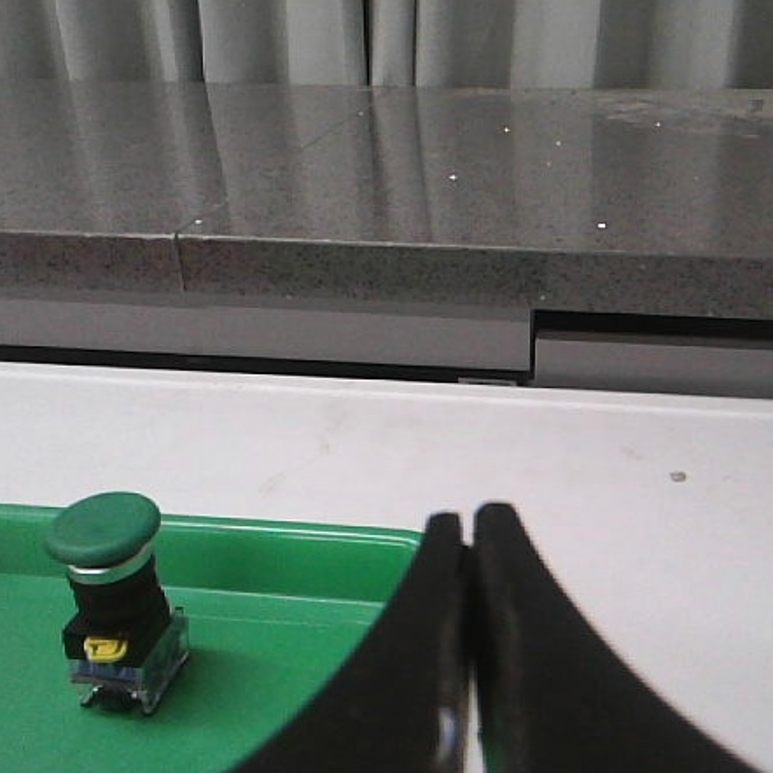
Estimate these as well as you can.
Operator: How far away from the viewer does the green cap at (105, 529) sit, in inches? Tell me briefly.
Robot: In camera coordinates, the green cap at (105, 529) has a depth of 11.9 in.
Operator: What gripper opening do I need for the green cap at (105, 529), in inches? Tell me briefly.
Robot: Width-wise, the green cap at (105, 529) comes in at 1.4 in.
